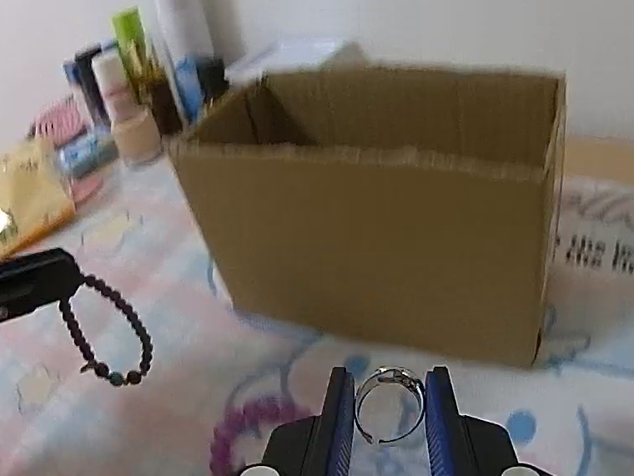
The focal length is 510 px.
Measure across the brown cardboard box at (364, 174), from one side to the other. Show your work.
Real size ≈ 14.6 cm
Edges: (352, 337), (373, 68)
Size in pixels = √((373 − 352)² + (337 − 68)²) = 270 px
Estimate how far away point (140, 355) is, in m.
0.281
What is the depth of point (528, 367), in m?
0.241
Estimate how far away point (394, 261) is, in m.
0.221
